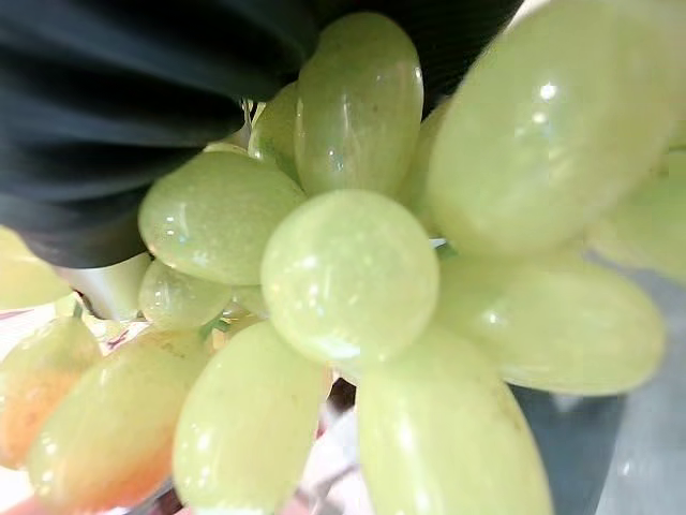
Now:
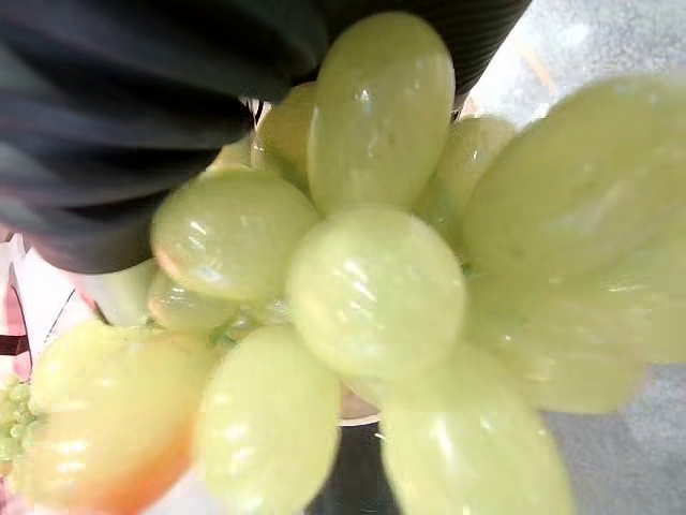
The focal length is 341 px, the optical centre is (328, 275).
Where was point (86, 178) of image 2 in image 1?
on the gripper
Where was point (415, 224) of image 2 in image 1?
moved
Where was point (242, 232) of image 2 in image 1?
moved
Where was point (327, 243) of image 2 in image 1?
moved
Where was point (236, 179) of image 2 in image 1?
moved
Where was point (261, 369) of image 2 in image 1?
moved
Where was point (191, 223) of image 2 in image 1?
moved
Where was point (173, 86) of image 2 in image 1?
on the gripper
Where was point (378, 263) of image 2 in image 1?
moved
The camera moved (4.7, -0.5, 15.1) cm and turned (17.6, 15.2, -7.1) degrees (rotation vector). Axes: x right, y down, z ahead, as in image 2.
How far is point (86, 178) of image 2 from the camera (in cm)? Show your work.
Same point in image 1: it moves with the camera, so can't triangulate
Depth by eye ~ 4.7 cm
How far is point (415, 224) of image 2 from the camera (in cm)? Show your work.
Same point in image 1: it moved, so can't triangulate
Depth by eye ~ 6.1 cm
